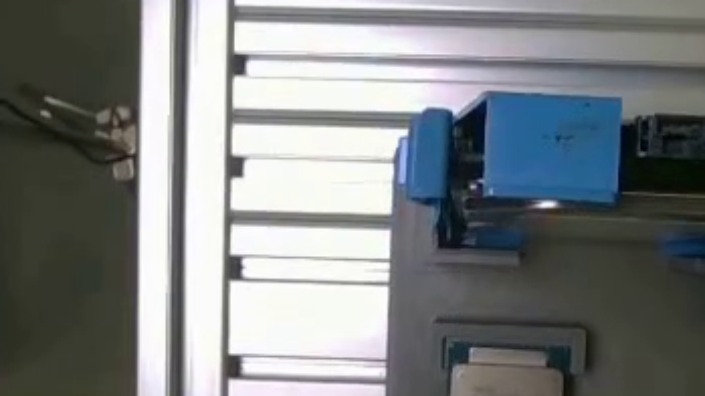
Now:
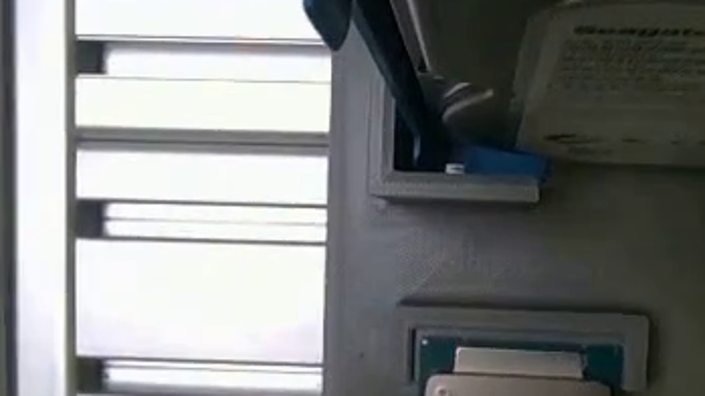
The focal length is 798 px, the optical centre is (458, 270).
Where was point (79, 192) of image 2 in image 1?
[231, 251]
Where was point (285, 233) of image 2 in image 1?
[360, 276]
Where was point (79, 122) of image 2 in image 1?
[232, 207]
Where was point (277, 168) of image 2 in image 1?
[354, 236]
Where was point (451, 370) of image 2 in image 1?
[467, 362]
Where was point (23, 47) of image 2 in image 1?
[196, 159]
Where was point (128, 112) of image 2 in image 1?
[260, 201]
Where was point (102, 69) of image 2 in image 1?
[243, 174]
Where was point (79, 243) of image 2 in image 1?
[231, 283]
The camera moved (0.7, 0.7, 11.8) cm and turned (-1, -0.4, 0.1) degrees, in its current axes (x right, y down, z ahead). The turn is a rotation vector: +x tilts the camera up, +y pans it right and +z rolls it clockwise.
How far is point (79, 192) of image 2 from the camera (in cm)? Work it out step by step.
In image 1: (231, 251)
Lens distortion: small
Corrected for the turn = (231, 251) rotated by (1, 0.4, -0.1) degrees = (237, 237)
Shift in x = 237 - 79 = 158 px
Pixels from centre = 237 - 458 = -221 px
Depth = (focal length * move right - pixels from centre * move ahead) / shift = (798 * 0.7 - (-221) * 11.8) / 158 = (558.6 - (-2607.8)) / 158 = 3166.4 / 158 = 20.0 cm
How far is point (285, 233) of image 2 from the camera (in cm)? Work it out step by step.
In image 1: (360, 276)
Lens distortion: small
Corrected for the turn = (360, 276) rotated by (1, 0.4, -0.1) degrees = (366, 262)
Shift in x = 366 - 285 = 81 px
Pixels from centre = 366 - 458 = -92 px
Depth = (focal length * move right - pixels from centre * move ahead) / shift = (798 * 0.7 - (-92) * 11.8) / 81 = (558.6 - (-1085.6)) / 81 = 1644.2 / 81 = 20.3 cm
